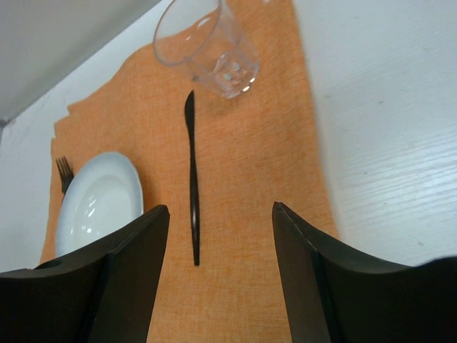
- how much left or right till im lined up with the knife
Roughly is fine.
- 35 mm to the left
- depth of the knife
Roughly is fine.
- Approx. 320 mm
